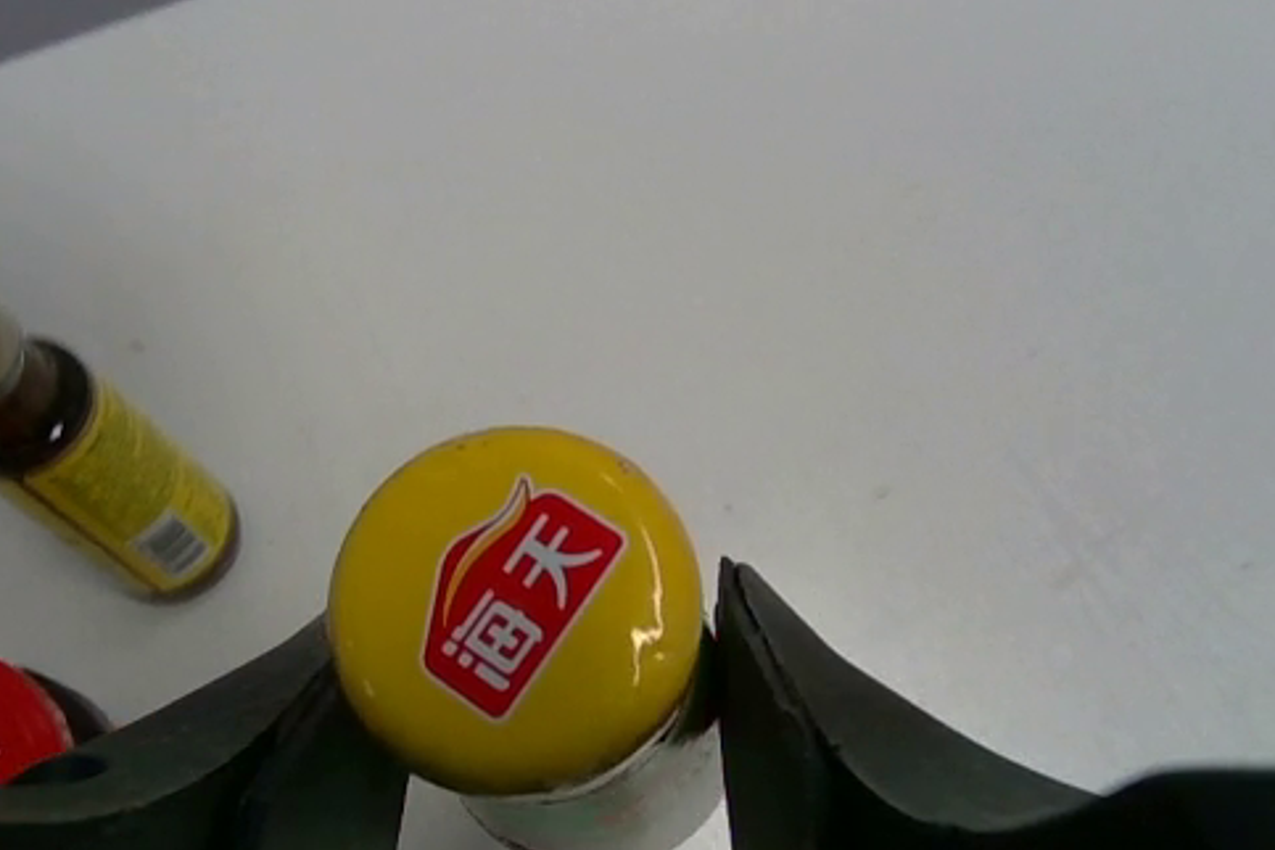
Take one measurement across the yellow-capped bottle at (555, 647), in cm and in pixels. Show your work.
True size ≈ 3.3 cm
Edge pixels: (339, 670), (704, 632)
Size in pixels = √((704 - 339)² + (670 - 632)²) = 367 px
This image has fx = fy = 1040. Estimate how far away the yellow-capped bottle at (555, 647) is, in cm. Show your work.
Distance = focal length · true size / size in pixels = 1040 · 3.3 / 367 = 9.4 cm
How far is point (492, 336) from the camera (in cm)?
36.9
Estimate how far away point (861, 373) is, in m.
0.363
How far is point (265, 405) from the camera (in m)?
0.359
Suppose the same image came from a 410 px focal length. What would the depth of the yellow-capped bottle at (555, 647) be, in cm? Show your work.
Distance = focal length · true size / size in pixels = 410 · 3.3 / 367 = 3.7 cm
